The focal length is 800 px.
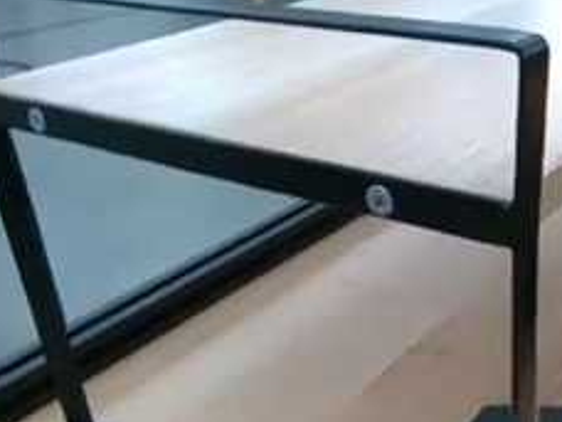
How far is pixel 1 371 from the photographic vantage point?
37.9cm

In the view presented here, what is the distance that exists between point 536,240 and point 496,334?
8.91 inches

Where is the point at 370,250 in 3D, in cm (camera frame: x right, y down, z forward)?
(5.6, 2.4, 48.8)

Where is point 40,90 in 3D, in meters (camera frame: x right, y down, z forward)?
(-0.075, -0.038, 0.283)

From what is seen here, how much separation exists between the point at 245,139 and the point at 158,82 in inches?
2.68

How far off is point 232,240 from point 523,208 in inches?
12.54

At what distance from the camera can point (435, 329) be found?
0.398 meters

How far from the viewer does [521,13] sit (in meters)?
0.357

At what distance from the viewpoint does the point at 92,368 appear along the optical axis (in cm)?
39.9

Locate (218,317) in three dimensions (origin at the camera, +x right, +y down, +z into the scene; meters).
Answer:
(-0.031, 0.057, 0.435)

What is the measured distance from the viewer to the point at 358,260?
1.560 ft

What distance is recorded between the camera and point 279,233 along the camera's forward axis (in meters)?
0.489

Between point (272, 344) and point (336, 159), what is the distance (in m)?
0.219

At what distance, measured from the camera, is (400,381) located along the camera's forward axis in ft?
1.189

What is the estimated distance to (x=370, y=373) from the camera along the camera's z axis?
37.2 centimetres

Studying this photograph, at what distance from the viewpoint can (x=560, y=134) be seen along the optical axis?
0.206 m
